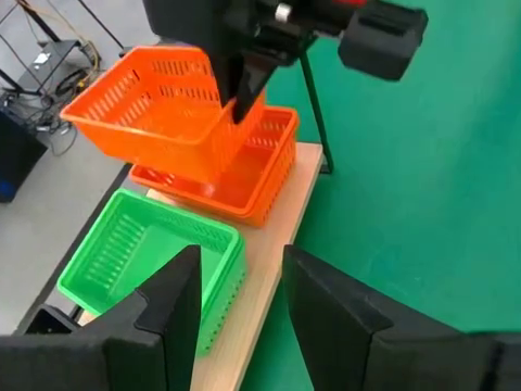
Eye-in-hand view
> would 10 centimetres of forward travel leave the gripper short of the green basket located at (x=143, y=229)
yes
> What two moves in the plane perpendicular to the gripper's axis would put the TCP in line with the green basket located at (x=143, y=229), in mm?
In the gripper's own frame, pointing the fingers straight at the green basket located at (x=143, y=229) calls for a shift of 88 millimetres to the left and 109 millimetres down.
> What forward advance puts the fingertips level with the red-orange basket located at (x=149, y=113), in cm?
The red-orange basket located at (x=149, y=113) is 28.6 centimetres ahead.
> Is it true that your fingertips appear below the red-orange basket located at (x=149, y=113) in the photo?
Yes.
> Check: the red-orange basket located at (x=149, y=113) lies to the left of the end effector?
yes
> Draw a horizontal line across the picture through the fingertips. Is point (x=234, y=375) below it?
Yes.
